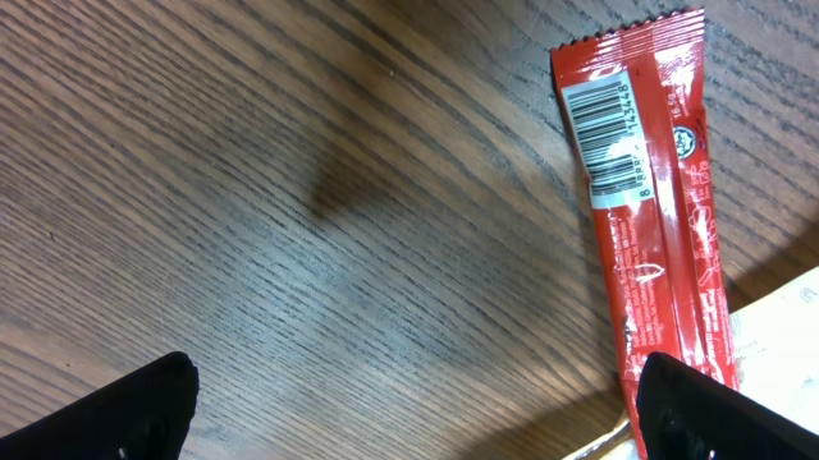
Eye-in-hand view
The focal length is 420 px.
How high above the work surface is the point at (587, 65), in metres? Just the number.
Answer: 0.000
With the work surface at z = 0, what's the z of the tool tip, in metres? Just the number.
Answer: 0.040
